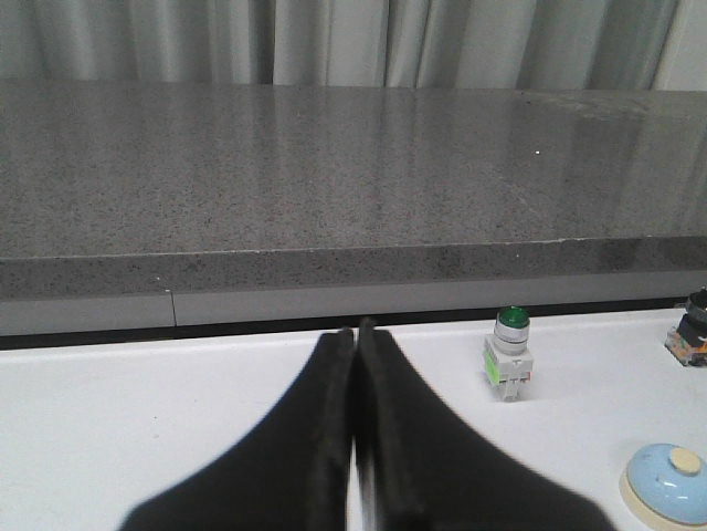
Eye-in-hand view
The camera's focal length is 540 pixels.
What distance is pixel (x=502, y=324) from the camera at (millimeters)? 441 mm
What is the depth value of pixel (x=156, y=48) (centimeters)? 100.2 cm
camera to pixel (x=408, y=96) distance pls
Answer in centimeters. 100.8 cm
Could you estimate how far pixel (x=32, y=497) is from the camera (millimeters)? 368 mm
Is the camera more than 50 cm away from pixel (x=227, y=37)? yes
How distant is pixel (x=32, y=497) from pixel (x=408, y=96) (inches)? 33.0 in
